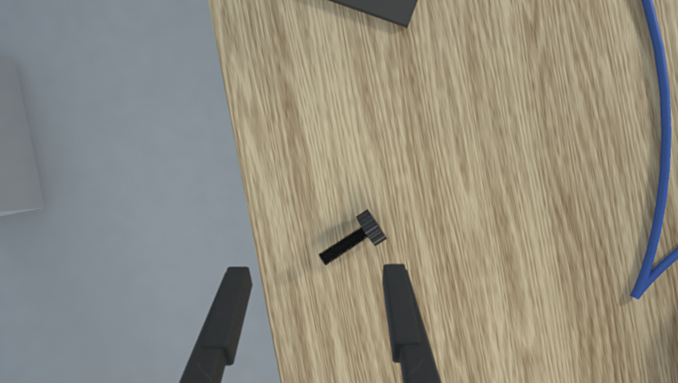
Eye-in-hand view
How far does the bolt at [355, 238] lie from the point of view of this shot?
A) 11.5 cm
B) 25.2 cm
B
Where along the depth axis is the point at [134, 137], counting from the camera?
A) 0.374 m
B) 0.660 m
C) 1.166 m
C
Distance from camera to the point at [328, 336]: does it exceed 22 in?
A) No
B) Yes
A
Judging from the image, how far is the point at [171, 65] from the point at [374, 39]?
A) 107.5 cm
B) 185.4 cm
A
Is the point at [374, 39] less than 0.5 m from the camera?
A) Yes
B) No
A
